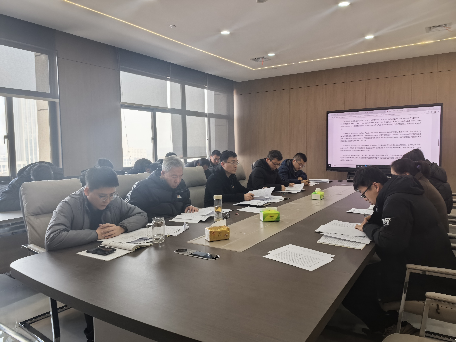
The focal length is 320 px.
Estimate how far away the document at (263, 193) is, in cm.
353.2
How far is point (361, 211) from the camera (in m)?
2.833
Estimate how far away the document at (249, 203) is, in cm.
320.0
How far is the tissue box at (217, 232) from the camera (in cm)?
205.5
